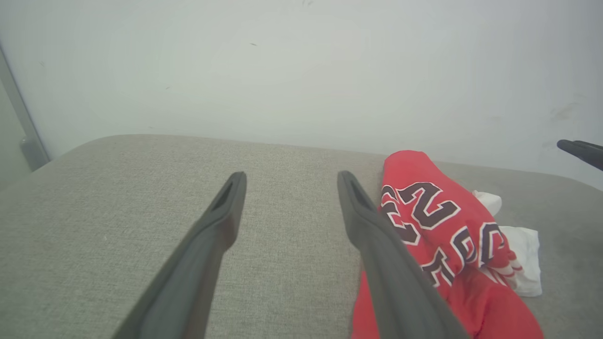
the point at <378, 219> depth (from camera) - 3.1 inches.
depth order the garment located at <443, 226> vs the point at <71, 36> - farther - The point at <71, 36>.
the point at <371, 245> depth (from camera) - 2.8 inches.
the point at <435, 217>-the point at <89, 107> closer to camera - The point at <435, 217>.
